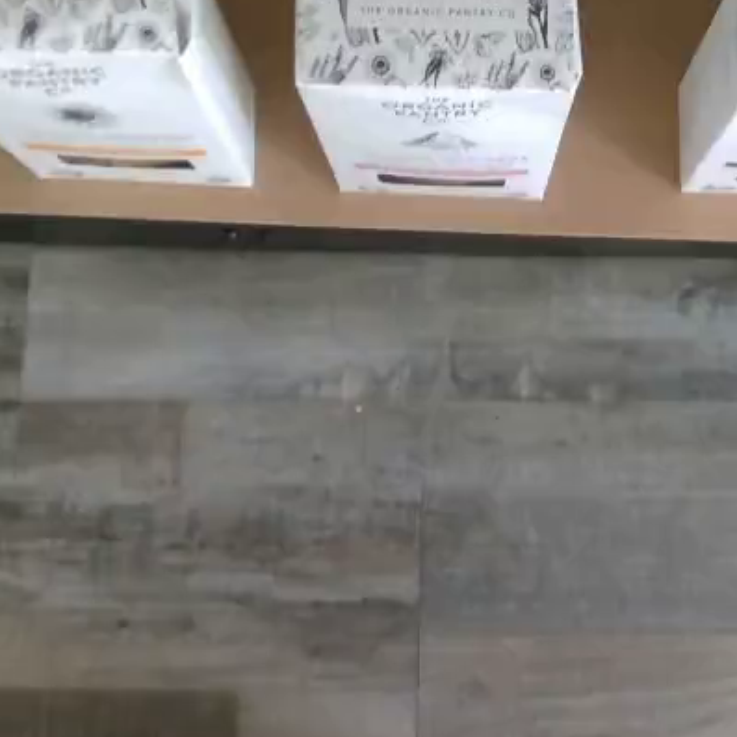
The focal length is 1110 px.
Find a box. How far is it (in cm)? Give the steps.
Position in the image: (439, 51)
Edge pixels: (298, 63), (580, 73)
Apparent size = sqrt((580 - 298)**2 + (73 - 63)**2) = 282 px
Real size ~ 12.0 cm
Depth = focal length * real size / apparent size = 1110 * 12.0 / 282 = 47.2 cm
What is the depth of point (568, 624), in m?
0.69
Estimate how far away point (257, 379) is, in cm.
70.4
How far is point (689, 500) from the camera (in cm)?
70.7
